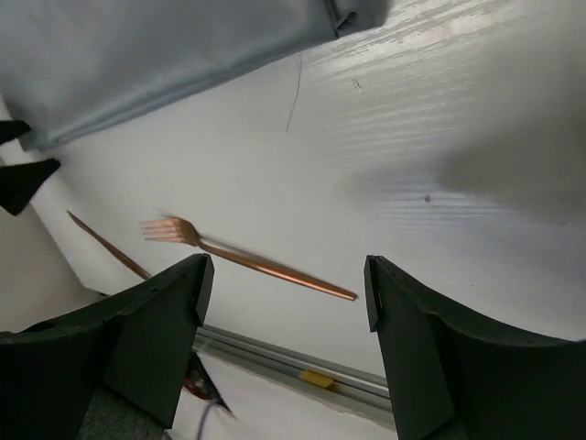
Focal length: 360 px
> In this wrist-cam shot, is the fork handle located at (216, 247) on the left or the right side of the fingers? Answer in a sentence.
Horizontally, the fork handle located at (216, 247) is offset from the gripper to the left.
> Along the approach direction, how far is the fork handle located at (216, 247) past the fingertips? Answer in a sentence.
The remaining forward travel before the fingers are even with the fork handle located at (216, 247) is 10 cm.
